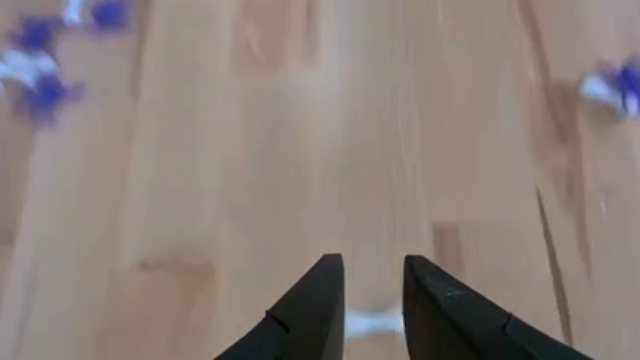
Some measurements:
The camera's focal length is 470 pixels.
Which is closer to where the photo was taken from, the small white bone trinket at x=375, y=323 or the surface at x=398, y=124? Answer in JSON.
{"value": "small white bone trinket at x=375, y=323"}
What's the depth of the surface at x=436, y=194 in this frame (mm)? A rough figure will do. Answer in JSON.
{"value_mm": 191}
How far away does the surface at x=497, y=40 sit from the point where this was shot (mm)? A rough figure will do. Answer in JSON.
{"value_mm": 218}
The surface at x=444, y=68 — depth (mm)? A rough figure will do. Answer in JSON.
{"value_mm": 215}
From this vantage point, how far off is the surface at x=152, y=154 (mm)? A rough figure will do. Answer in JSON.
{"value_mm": 213}
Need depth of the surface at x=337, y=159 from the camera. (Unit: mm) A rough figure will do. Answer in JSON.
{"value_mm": 202}
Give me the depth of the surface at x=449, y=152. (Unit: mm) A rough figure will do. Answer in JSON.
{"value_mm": 198}
